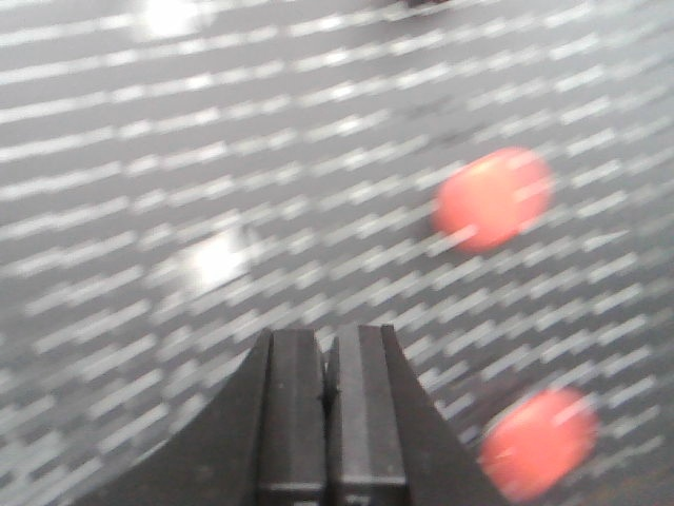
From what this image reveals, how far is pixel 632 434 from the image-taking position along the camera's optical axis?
0.26 m

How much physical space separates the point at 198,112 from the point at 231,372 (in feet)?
0.35

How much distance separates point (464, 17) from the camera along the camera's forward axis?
23.1 cm

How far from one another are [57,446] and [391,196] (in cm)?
17.1

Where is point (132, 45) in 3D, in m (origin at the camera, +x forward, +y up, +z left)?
(0.205, 0.073, 0.076)

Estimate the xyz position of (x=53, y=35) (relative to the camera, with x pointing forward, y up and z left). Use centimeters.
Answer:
(20.1, 7.5, 10.4)

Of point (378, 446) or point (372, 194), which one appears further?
point (372, 194)

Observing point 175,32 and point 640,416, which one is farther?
point 640,416

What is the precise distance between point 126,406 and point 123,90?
0.417 ft

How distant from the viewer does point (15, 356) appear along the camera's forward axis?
20.5 centimetres

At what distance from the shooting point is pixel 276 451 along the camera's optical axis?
0.260ft

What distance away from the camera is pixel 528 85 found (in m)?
0.24

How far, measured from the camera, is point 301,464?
77mm

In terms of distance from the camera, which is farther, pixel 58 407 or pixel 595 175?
pixel 595 175

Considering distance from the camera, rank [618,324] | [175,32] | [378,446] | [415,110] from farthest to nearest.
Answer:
1. [618,324]
2. [415,110]
3. [175,32]
4. [378,446]

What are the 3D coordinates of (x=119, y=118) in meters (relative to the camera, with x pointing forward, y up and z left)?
(0.206, 0.044, 0.081)

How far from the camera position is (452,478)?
0.225 feet

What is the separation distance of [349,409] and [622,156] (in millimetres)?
221

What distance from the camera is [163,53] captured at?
0.21 metres

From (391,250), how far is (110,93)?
0.13m

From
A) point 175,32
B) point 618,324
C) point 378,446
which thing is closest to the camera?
point 378,446

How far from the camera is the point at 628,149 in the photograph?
0.25 metres

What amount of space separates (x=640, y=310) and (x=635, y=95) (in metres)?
0.10
